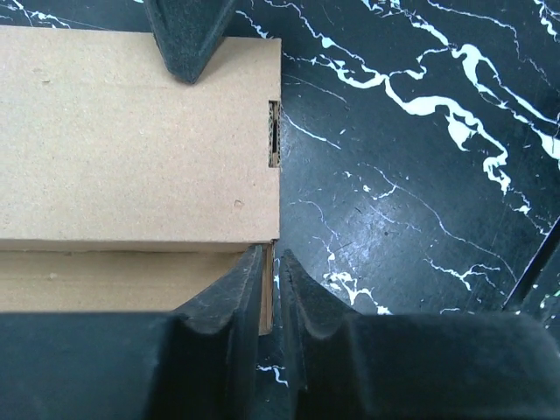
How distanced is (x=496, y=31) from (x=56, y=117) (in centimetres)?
25.7

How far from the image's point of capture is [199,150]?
141 millimetres

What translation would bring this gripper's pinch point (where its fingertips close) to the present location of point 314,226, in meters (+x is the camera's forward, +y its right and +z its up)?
(0.044, 0.025, 0.011)

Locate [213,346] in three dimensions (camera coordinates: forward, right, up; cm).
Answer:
(5.1, -0.9, -2.0)

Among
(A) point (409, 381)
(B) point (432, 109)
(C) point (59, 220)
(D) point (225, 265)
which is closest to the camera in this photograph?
(A) point (409, 381)

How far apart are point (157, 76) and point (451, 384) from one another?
15.1 centimetres

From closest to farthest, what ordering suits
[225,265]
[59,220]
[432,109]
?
1. [59,220]
2. [225,265]
3. [432,109]

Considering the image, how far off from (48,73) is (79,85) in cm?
1.4

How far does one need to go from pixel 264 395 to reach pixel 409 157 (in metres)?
0.156

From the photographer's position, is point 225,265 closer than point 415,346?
No

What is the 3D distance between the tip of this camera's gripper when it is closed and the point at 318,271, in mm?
51

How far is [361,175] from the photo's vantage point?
0.199 metres

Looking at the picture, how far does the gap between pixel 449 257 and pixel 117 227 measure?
17.5 cm

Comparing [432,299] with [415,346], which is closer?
[415,346]

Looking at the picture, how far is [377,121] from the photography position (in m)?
0.204

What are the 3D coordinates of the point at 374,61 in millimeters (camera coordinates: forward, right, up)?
(209, 62, 92)

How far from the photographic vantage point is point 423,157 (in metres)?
0.203

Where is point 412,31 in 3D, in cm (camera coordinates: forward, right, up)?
(21.3, 8.7, 11.3)

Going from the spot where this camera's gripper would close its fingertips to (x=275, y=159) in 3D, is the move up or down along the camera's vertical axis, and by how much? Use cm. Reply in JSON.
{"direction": "up", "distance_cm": 4.1}

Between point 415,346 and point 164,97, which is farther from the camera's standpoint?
point 164,97

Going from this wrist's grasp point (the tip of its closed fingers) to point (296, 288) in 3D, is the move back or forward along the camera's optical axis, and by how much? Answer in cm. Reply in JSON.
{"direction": "back", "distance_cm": 5.3}

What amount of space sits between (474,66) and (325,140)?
0.109m

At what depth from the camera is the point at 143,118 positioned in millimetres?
141

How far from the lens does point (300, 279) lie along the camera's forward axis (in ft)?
0.341

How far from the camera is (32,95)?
0.140 meters

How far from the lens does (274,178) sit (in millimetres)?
141

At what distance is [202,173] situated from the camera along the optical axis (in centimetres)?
14.0
